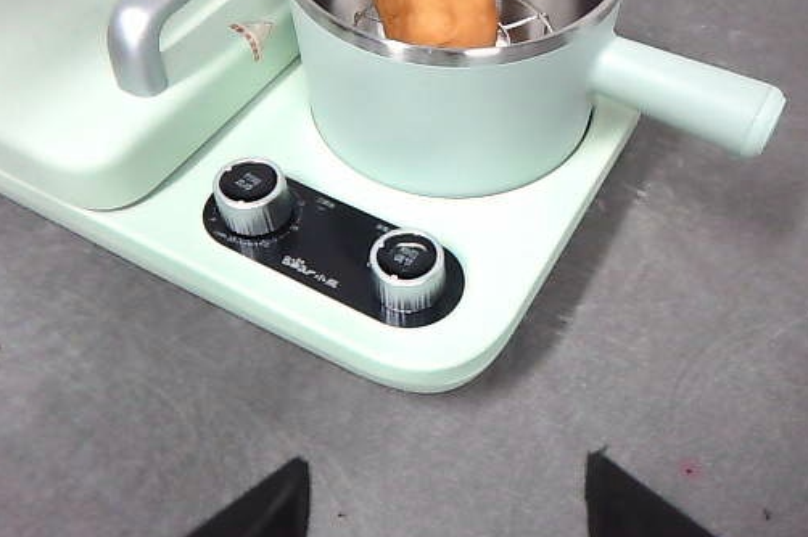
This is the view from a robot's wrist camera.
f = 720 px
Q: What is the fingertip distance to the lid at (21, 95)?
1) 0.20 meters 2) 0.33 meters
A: 2)
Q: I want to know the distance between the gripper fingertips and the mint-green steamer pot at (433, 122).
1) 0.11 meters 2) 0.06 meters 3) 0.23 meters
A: 3)
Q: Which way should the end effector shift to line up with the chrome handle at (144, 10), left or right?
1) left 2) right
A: 1)
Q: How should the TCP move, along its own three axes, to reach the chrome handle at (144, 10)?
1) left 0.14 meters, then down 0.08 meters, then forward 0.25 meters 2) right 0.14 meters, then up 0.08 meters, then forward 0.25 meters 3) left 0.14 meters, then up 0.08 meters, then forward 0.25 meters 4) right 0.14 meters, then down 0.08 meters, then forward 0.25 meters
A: 3)
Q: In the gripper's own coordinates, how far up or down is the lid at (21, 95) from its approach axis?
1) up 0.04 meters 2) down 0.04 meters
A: 1)
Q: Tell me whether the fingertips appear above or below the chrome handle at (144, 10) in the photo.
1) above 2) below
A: 2)
